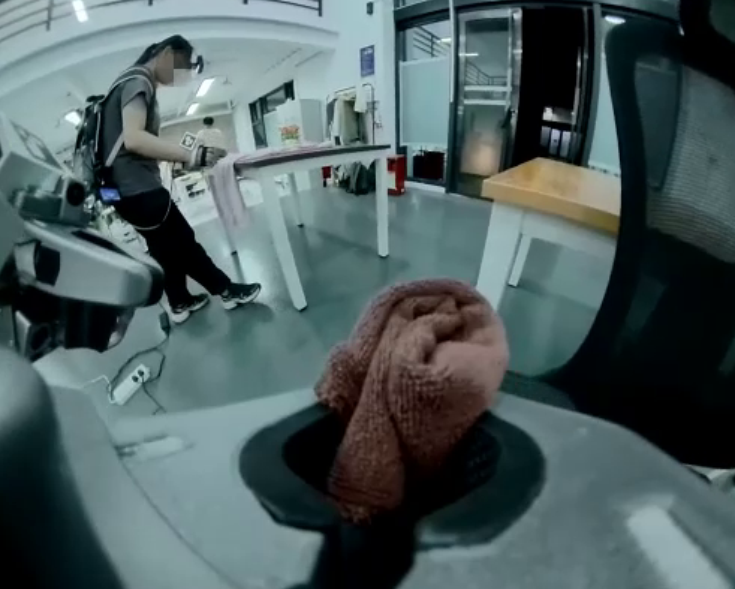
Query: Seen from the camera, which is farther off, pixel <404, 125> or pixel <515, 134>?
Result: pixel <404, 125>
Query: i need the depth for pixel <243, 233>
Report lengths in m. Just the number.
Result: 2.16
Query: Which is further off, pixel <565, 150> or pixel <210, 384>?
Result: pixel <565, 150>
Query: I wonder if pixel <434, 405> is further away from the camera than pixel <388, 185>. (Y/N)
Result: N.
